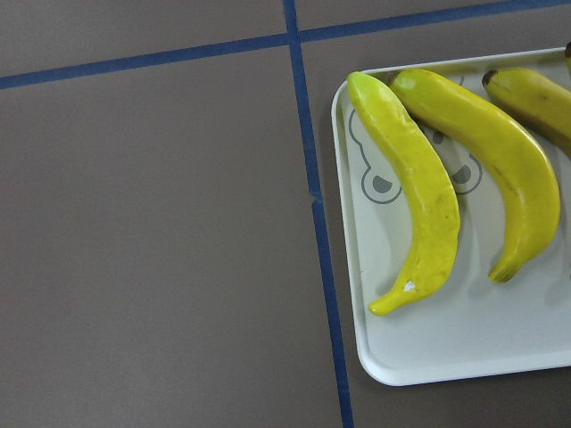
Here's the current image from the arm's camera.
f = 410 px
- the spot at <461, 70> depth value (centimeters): 34.8
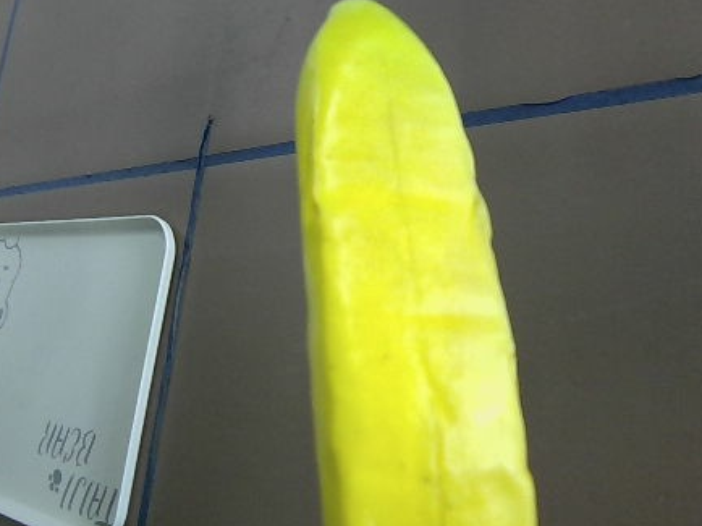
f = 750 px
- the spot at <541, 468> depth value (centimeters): 38.9
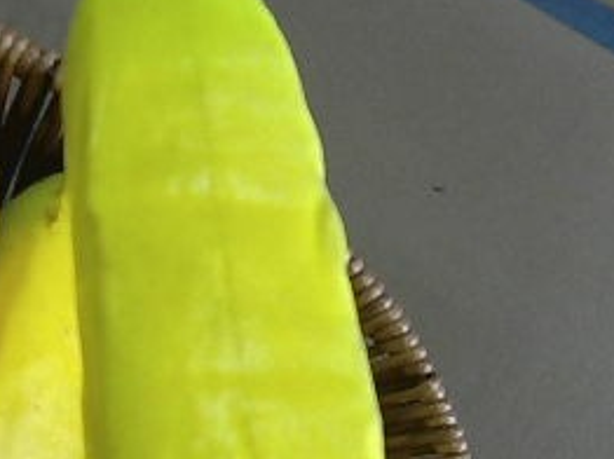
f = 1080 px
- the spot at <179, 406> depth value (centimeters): 11.4
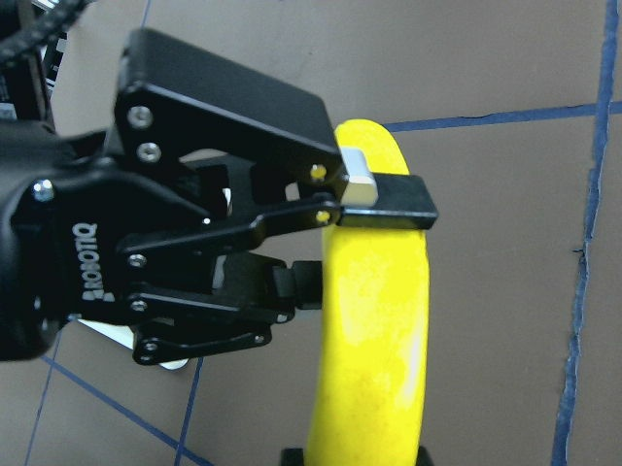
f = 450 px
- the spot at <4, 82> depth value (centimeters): 17.8
